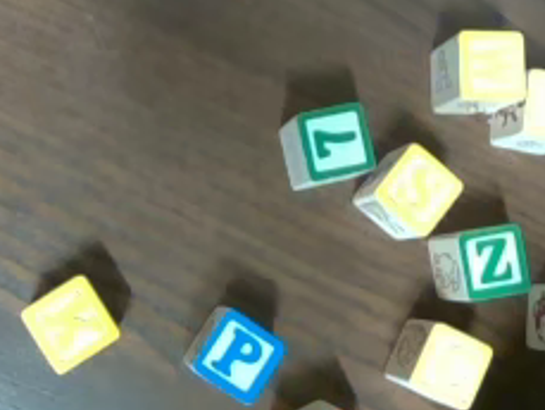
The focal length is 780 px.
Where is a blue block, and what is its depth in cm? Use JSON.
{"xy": [241, 356], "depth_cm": 32.3}
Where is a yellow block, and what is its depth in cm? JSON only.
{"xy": [70, 322], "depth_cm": 31.6}
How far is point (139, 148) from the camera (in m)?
0.352
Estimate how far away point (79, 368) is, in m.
0.346
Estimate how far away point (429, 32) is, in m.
0.369
